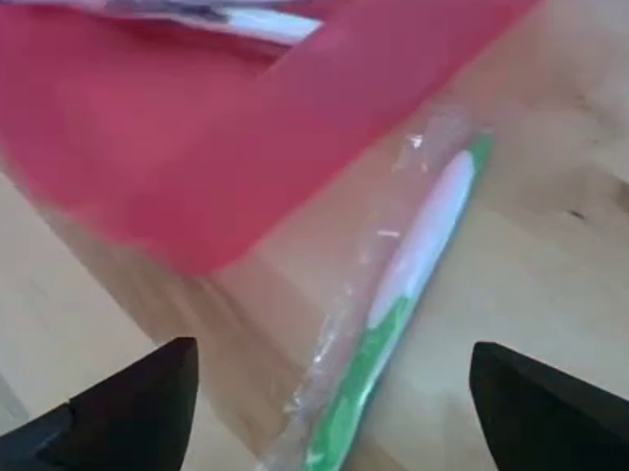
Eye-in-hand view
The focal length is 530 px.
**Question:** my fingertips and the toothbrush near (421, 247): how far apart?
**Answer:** My estimate: 6.2 cm.

